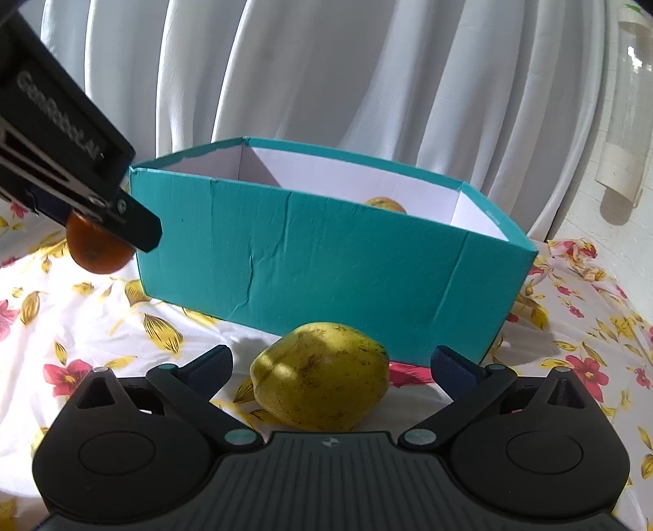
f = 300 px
### Depth of the orange seen at (x=95, y=248) from the viewer? Answer in a sentence.
The camera is 10.8 cm from the orange seen at (x=95, y=248).

### How far off is the yellow-green pear seen at (x=319, y=376) from whoever took this picture? Answer in a sentence.
That's 13.1 cm.

### I need to know if the surface at (x=72, y=244) is closer than 20 cm to the camera. Yes or no?
yes

### I need to know which of the surface at (x=167, y=392) and the surface at (x=269, y=359) is farther from the camera. Tell me briefly.
The surface at (x=269, y=359), by depth.

